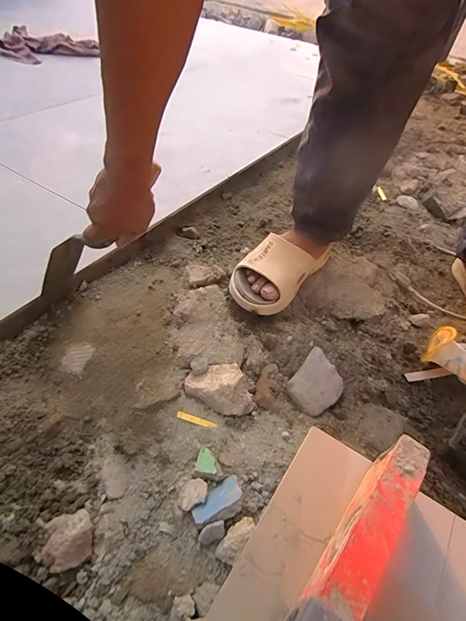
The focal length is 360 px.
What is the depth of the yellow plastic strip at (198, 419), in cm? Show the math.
Opposite edges: (176, 413), (216, 427)
Real span: about 5.6 cm
Span in the image = sqrt((216 - 176)^2 + (427 - 413)^2) = 42 px
Distance from the camera = focal length * real span / span in the image = 360 * 5.6 / 42 = 48.0 cm
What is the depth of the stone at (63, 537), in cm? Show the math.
Opposite edges: (63, 514), (63, 572)
Real span: about 5.9 cm
Span in the image = 572 - 514 = 58 px
Distance from the camera = focal length * real span / span in the image = 360 * 5.9 / 58 = 36.6 cm
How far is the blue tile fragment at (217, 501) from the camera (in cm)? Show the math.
Opposite edges: (195, 525), (240, 487)
Real span: about 6.4 cm
Span in the image = sqrt((240 - 195)^2 + (525 - 487)^2) = 59 px
Distance from the camera = focal length * real span / span in the image = 360 * 6.4 / 59 = 39.1 cm
